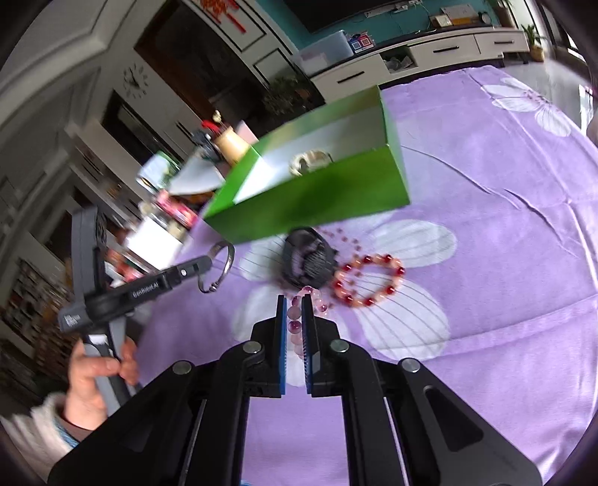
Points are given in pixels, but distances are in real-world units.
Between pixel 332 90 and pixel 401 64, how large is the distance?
0.624m

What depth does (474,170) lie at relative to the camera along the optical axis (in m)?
0.181

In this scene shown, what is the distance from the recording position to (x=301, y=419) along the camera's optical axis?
144 millimetres

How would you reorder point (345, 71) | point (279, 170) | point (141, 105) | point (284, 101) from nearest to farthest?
point (279, 170)
point (345, 71)
point (284, 101)
point (141, 105)

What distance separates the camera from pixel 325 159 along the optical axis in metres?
0.324

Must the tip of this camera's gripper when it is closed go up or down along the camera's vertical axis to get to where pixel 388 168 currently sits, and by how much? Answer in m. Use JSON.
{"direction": "up", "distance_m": 0.102}

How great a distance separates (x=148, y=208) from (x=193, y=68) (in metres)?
3.824

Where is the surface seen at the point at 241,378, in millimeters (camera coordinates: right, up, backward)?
(-17, -42, -61)

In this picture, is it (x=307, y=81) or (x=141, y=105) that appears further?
(x=141, y=105)

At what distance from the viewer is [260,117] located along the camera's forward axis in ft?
10.602

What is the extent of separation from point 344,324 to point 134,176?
418.2 centimetres

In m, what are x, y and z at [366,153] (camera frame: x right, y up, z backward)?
(0.060, 0.075, -0.177)

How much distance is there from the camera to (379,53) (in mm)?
1182

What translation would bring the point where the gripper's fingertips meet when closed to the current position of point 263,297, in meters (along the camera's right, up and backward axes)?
(-0.038, -0.025, -0.128)

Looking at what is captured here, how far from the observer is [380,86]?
1413 mm

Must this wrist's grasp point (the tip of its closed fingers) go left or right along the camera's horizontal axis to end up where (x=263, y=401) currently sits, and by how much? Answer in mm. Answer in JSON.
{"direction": "left", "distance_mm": 31}

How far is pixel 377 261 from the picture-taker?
196 mm

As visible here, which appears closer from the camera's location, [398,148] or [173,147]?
[398,148]

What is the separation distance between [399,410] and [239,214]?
0.275 m

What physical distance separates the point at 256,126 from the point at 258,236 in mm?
3334

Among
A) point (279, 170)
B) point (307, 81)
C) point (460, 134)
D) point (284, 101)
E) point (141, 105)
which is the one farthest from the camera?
point (141, 105)

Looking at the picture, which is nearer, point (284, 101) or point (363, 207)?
point (363, 207)

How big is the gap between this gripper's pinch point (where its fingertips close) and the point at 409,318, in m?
0.089

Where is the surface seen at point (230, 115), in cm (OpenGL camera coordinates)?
(-93.9, 184.5, -286.9)

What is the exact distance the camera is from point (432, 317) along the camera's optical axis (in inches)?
5.47

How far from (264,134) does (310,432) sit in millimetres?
2897

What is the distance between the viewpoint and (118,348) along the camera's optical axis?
0.522 ft
